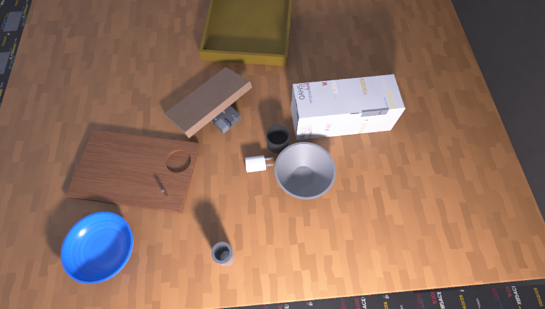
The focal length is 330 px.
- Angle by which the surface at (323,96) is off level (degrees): 0
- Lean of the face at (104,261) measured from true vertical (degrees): 90
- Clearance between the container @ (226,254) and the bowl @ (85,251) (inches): 5.4
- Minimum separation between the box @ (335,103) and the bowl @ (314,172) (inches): 0.9
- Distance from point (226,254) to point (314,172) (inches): 8.7
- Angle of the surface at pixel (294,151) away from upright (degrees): 44
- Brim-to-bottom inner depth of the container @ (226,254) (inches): 2.1
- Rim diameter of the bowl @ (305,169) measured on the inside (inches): 4.1
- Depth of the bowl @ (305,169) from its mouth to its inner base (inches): 1.3
